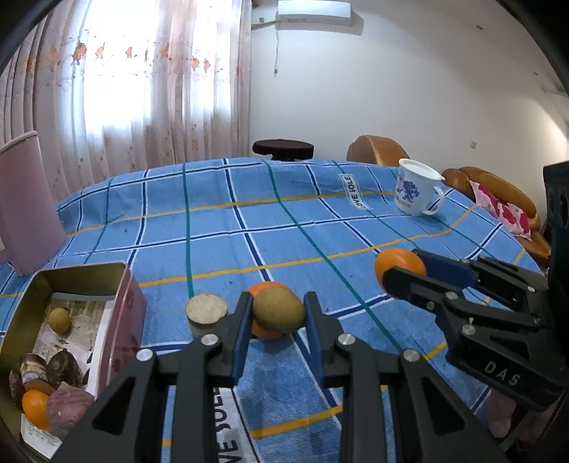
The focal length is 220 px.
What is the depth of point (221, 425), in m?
0.100
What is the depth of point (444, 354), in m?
0.137
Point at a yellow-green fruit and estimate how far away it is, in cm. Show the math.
Location: (277, 309)
Opposite edges: (275, 331), (283, 287)
Apparent size = √((283 - 275)² + (331 - 287)²) = 45 px
Real size ≈ 2.3 cm
Distance from the camera = focal length · real size / apparent size = 220 · 2.3 / 45 = 11.2 cm
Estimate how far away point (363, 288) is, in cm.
21.3
